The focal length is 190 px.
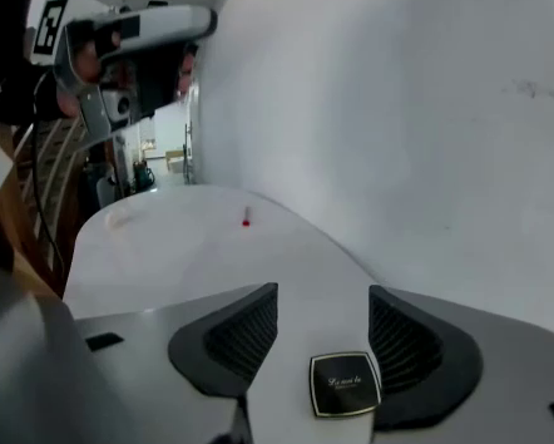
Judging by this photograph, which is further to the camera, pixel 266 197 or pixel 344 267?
pixel 266 197

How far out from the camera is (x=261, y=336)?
89 millimetres

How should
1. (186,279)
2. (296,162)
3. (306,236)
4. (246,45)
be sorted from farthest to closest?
(246,45)
(296,162)
(306,236)
(186,279)

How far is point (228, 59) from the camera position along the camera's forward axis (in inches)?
37.08

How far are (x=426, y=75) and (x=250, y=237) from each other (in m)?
0.440

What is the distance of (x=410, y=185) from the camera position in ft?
0.731

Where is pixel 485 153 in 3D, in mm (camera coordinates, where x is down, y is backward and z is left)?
(-71, -123, -230)

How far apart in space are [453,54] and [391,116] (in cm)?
12.3

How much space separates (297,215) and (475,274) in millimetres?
420

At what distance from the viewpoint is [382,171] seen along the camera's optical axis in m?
0.259

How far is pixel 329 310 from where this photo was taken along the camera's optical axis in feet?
0.830

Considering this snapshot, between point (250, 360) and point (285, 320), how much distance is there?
7.26 inches

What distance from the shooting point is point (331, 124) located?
1.099 ft

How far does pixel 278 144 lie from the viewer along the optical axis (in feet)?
1.796

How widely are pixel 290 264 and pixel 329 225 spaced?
132 mm

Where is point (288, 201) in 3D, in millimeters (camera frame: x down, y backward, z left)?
(-61, -560, -34)

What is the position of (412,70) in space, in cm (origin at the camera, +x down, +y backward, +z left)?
(-20.6, -16.5, -17.7)

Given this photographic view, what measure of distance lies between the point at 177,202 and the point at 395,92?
0.693m

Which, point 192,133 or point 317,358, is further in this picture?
point 192,133

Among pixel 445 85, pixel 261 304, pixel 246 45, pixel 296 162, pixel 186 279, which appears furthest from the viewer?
pixel 246 45

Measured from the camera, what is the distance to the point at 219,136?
1.342m

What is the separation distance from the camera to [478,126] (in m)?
0.120

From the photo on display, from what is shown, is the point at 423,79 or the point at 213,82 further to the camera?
the point at 213,82
